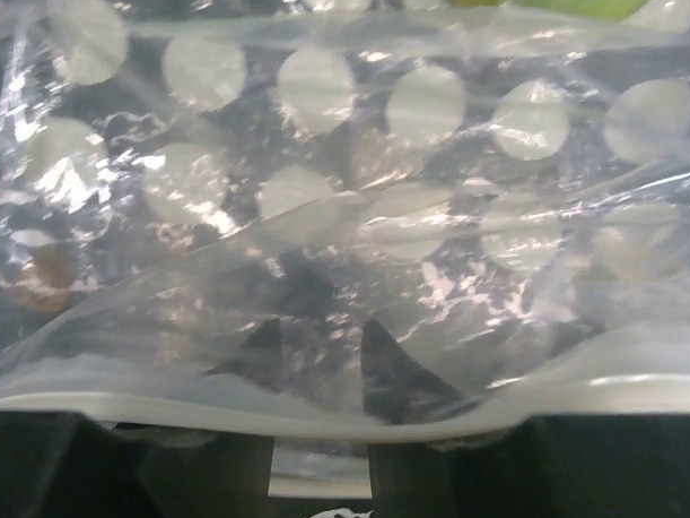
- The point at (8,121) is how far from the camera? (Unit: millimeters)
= 168
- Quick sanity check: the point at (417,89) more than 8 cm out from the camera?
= yep
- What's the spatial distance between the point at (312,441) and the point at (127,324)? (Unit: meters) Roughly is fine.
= 0.09
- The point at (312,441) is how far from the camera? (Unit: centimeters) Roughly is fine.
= 20
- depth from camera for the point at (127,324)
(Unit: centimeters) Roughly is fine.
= 19
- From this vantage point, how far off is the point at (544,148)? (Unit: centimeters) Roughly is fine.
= 19
